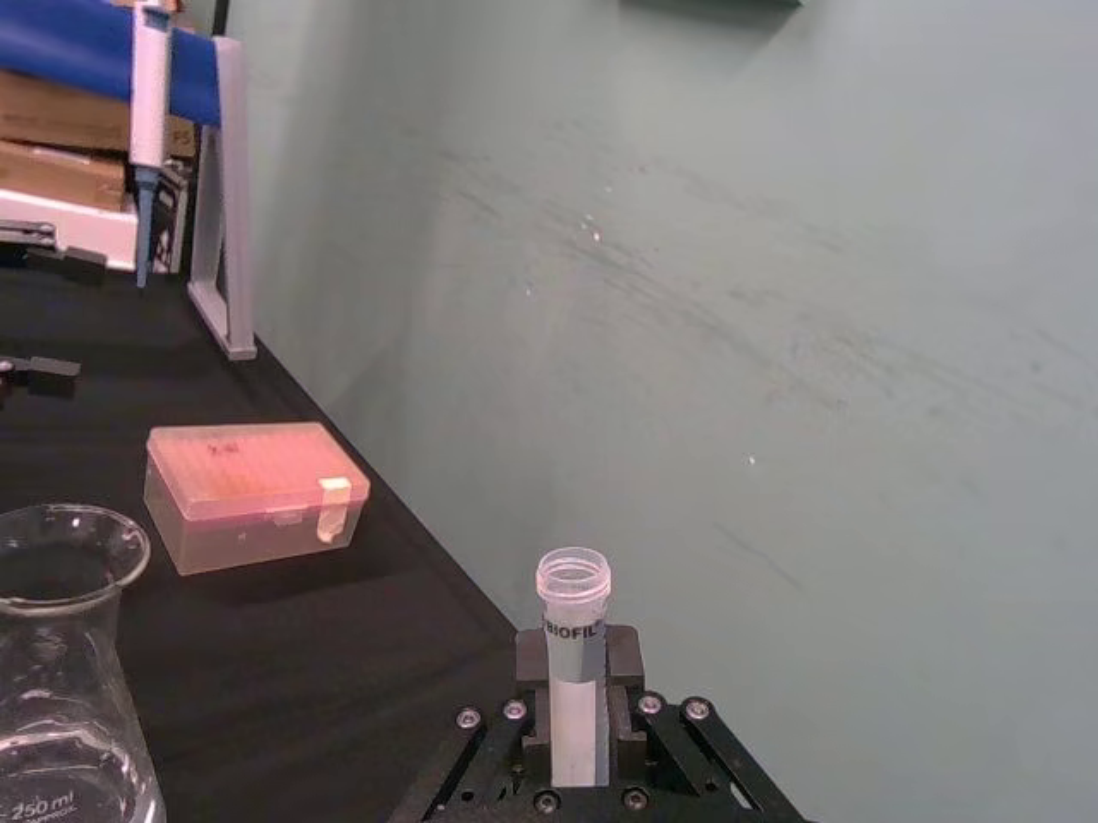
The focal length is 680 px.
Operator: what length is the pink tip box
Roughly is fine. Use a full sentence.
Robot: The physical length of the pink tip box comes to roughly 135 mm.
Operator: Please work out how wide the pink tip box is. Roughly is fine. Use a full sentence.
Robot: Width-wise, the pink tip box comes in at 91 mm.
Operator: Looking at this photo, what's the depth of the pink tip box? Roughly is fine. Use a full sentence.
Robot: The estimated depth of the pink tip box from the camera is 388 mm.
